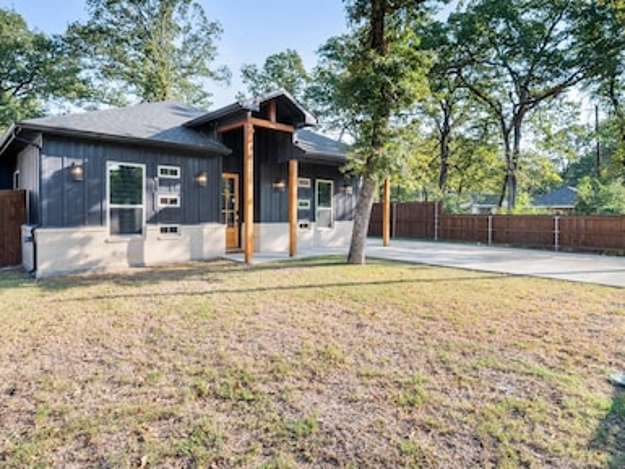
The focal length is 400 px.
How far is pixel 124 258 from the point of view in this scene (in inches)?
365

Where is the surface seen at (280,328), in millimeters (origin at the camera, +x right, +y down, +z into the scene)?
(-409, 1141, 4900)

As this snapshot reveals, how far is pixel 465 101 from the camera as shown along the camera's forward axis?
21480 mm

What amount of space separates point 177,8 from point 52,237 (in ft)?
57.7

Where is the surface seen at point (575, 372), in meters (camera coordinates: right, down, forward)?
(2.35, 1.24, 3.74)

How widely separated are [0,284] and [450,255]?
11225 millimetres

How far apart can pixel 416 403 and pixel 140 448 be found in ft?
6.48

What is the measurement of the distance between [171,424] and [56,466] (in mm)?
692

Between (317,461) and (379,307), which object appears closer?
(317,461)

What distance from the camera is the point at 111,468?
230 cm

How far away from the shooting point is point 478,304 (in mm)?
6151

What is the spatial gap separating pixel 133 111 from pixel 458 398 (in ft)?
35.4

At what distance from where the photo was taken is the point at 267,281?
779 cm

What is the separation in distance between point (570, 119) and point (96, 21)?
2451 centimetres

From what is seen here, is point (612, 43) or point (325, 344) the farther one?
point (612, 43)

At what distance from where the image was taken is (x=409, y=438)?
265 cm

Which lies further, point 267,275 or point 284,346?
point 267,275

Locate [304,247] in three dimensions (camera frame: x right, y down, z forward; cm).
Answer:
(-31, 42, 1332)

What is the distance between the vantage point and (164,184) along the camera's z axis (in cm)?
985

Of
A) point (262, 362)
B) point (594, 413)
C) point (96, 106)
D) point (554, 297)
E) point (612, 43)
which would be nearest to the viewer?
point (594, 413)

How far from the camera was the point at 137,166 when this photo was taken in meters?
9.32

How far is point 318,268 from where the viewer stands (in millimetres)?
9276

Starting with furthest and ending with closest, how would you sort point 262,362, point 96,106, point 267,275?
1. point 96,106
2. point 267,275
3. point 262,362
